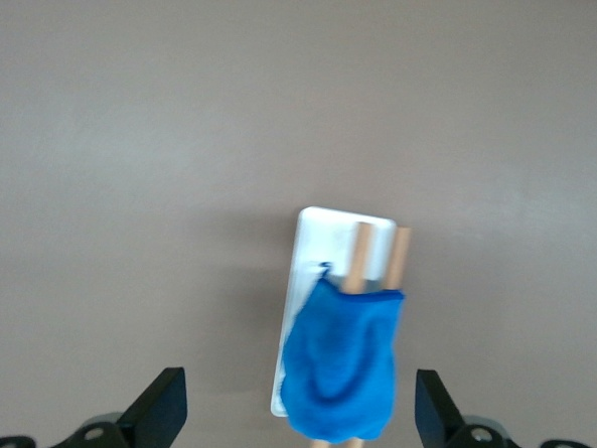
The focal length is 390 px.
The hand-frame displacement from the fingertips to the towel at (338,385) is 0.8in right, 2.5in down and 5.7in forward.
